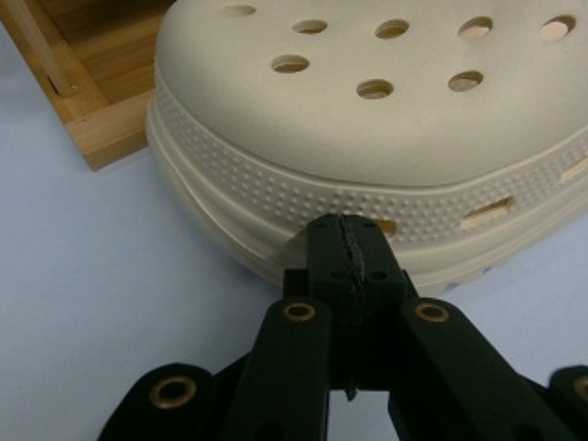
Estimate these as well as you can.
(1) How far off is the surface at (272,272) from the surface at (487,63) in cm? Roughly is fine. Reply in plain English.
Solution: The straight-line distance between the surface at (487,63) and the surface at (272,272) is 8 centimetres.
(2) I'd like the distance from the camera to the surface at (372,248). Answer in cm. Roughly is fine. Reply in plain English.
Solution: The camera depth at the surface at (372,248) is 9 centimetres.
(3) What distance separates the surface at (394,146) from the camera in cm? Roughly is fine. Reply in plain English.
Solution: The distance between the lens and the surface at (394,146) is 9 centimetres.
(4) Range to the surface at (272,272) in cm? Roughly is fine. Reply in plain English.
Solution: The depth of the surface at (272,272) is 12 centimetres.
(5) Can you estimate how far the surface at (487,355) is from the surface at (210,79) in cm? Roughly is fine. Reply in plain English.
Solution: The vector from the surface at (210,79) to the surface at (487,355) has a length of 9 centimetres.
(6) distance from the surface at (30,164) to the surface at (372,248) in cm? Roughly is fine. Reply in plain English.
Solution: The surface at (30,164) and the surface at (372,248) are 15 centimetres apart.
